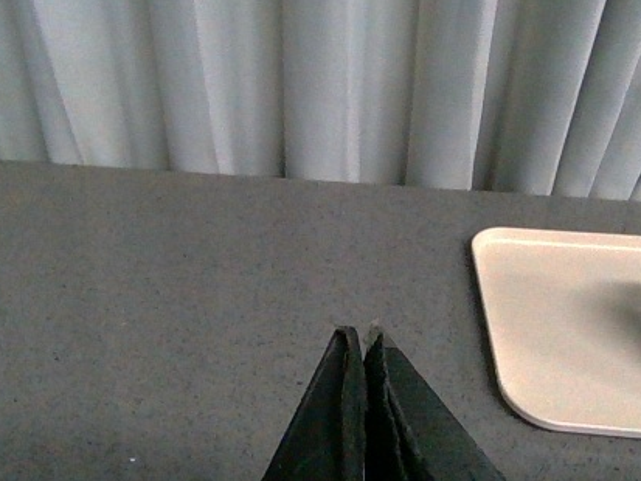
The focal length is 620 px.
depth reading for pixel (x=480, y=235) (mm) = 582
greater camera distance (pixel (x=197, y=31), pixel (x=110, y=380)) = pixel (x=197, y=31)
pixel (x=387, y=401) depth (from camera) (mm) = 81
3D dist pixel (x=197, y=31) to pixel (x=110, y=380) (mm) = 341
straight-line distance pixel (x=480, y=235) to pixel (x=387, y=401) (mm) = 521
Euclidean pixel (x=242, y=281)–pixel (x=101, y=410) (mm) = 168
